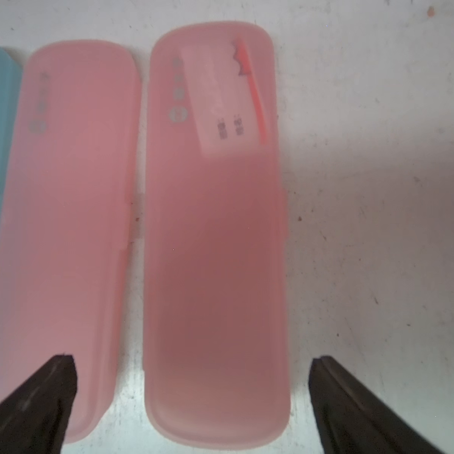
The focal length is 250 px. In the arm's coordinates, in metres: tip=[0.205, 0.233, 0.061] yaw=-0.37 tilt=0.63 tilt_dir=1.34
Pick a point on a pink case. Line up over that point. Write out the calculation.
Pink case: at (61, 256)
Where the gripper would land: (206, 338)
Gap right in the image: about -0.086 m
Gap up in the image: about 0.041 m
Image right, in the arm's axes = (cos(yaw), sin(yaw)) = (cos(-0.37), sin(-0.37)) = (0.932, -0.362)
Image up, in the arm's axes = (-sin(yaw), cos(yaw)) = (0.362, 0.932)
Move = gap right * image right + gap up * image up = -0.086 * (0.932, -0.362) + 0.041 * (0.362, 0.932) = (-0.065, 0.069) m
New position = tip + move = (0.205, 0.233) + (-0.065, 0.069) = (0.140, 0.302) m
Length of the move = sqrt((-0.065)^2 + 0.069^2) = 0.095 m
Lined up to begin with (within 0.02 m)? 0.095 >= 0.02, so no
